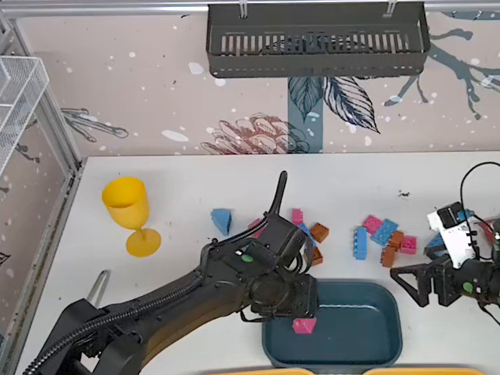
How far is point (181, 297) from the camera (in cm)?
55.1
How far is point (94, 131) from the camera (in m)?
1.23
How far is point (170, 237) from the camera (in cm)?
109.9
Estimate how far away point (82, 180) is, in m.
1.23
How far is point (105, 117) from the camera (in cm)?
120.8
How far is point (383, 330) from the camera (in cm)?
93.3
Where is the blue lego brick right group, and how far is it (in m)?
(387, 227), 1.106 m
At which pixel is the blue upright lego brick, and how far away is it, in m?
(361, 242), 1.062 m
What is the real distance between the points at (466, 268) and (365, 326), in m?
0.27
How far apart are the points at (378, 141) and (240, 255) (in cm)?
70.5
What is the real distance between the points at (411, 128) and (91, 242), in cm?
80.1
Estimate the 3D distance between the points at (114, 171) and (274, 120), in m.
0.42
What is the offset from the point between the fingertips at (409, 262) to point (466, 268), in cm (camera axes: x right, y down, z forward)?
5.9, -0.2, -10.2
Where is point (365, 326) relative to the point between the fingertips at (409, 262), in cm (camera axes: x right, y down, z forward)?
-5.7, 13.4, 9.9
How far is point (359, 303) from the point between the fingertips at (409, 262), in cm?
17.7
